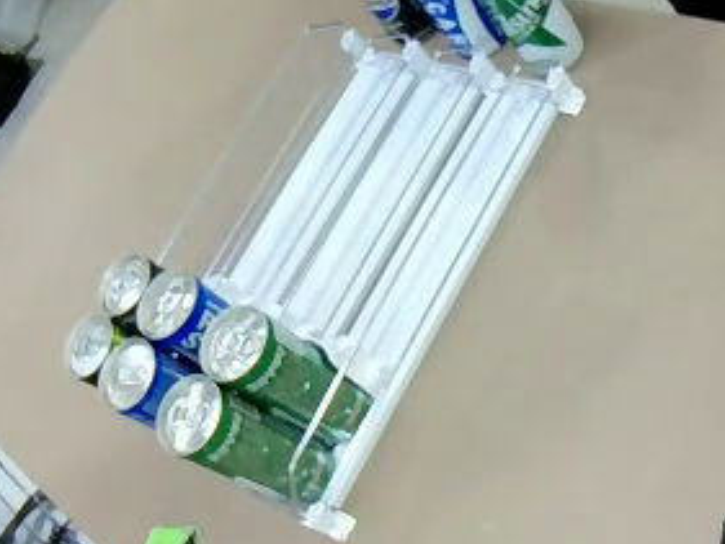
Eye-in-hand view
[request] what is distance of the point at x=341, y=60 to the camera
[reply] 0.873 metres
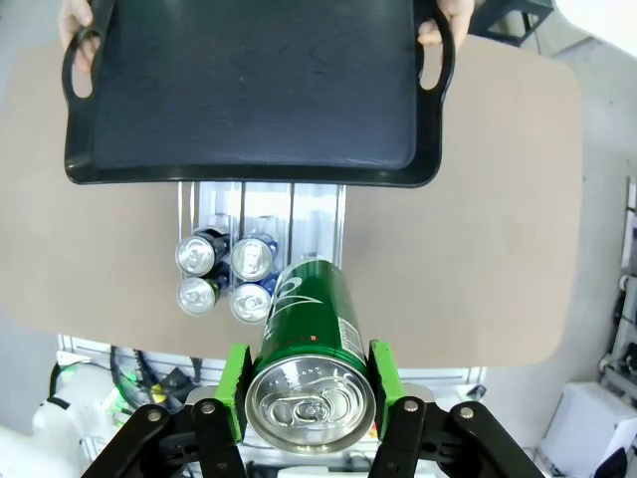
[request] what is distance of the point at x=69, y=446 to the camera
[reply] 0.494 metres
